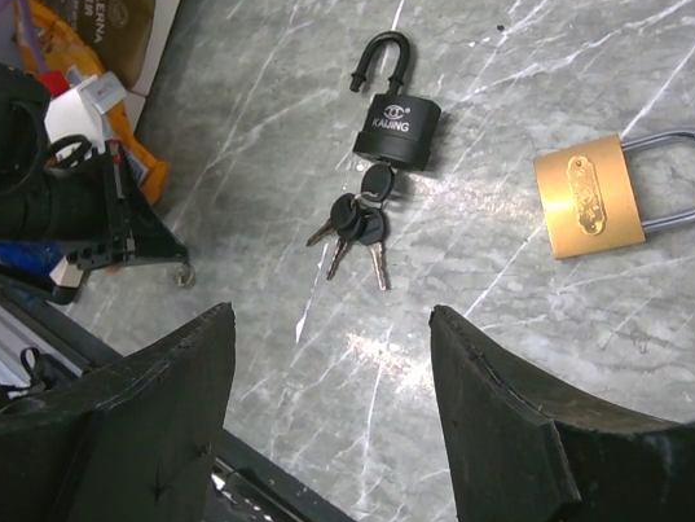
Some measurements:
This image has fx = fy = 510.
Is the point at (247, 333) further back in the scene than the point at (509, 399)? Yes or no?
Yes.
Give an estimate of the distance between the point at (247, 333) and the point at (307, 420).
0.095 m.
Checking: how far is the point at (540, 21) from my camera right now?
0.340 m.
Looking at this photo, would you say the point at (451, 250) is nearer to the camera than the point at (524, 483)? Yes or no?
No.
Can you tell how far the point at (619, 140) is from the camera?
0.297 m.
